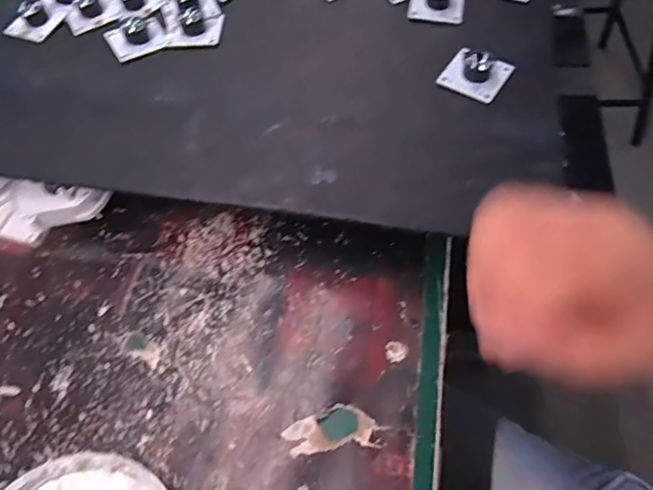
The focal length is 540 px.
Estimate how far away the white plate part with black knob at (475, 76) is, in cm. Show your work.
Opposite edges: (449, 62), (502, 89)
Real span: about 4.3 cm
Span in pixels = sqrt((502 - 449)^2 + (89 - 62)^2) = 59 px
Depth = focal length * real span / span in pixels = 540 * 4.3 / 59 = 39.4 cm
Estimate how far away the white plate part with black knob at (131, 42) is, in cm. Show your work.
Opposite edges: (113, 53), (161, 25)
Real span: about 4.5 cm
Span in pixels = sqrt((161 - 113)^2 + (53 - 25)^2) = 56 px
Depth = focal length * real span / span in pixels = 540 * 4.5 / 56 = 43.4 cm
